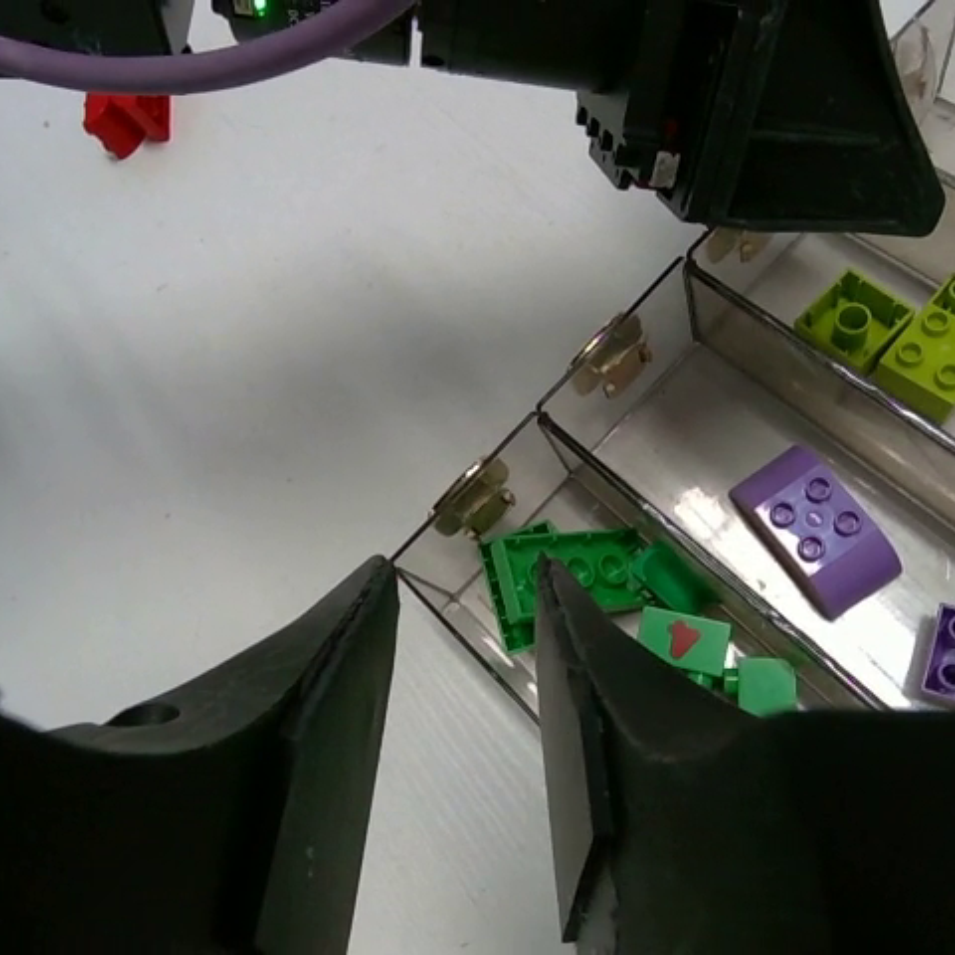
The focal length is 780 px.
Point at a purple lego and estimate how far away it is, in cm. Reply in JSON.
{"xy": [800, 508], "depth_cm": 29.1}
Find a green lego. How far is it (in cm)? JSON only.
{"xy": [852, 319], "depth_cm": 30.9}
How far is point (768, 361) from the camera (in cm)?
30.9
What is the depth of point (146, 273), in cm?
46.6
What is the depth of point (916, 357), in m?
0.293
